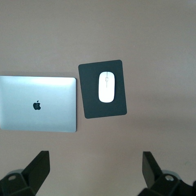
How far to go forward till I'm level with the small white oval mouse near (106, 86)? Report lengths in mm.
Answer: 421 mm or so.
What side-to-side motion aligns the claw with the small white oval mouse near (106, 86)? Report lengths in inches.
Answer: About 0.5 in to the right, I think.
